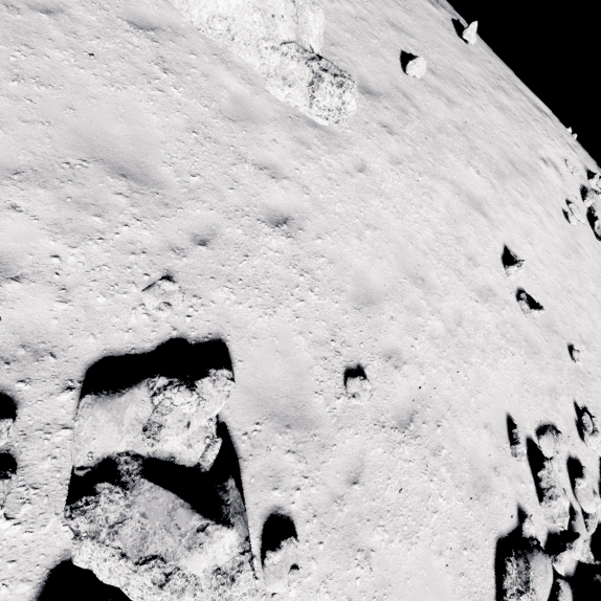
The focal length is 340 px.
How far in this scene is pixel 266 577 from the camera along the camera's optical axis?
3910 millimetres

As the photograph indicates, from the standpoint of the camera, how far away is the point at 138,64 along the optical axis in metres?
5.38

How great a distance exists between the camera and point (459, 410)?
6.75 m

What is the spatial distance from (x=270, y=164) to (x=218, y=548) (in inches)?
223

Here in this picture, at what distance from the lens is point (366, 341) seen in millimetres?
5988

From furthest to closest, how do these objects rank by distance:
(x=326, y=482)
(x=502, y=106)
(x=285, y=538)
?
(x=502, y=106) > (x=326, y=482) > (x=285, y=538)

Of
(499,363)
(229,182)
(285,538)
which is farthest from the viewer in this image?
(499,363)

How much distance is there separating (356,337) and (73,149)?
4.98m

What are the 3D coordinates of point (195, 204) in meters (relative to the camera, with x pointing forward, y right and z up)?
(5.05, -1.59, 1.45)

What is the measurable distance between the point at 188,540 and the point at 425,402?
457cm

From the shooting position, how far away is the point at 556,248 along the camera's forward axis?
11974 mm

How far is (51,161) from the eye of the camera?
4193mm

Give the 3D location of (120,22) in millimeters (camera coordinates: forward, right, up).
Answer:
(5515, -3008, 4664)

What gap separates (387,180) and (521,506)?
753cm

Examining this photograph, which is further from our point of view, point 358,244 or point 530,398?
point 530,398

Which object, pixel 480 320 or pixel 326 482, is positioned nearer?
pixel 326 482

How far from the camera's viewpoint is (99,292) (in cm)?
401

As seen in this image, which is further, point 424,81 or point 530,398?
point 424,81

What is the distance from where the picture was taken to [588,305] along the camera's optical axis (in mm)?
12024

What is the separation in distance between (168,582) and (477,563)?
17.6 ft

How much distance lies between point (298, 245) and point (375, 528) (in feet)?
14.8

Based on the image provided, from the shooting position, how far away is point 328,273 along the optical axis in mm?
5986

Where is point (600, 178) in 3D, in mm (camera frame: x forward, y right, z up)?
(16910, 15603, 6351)
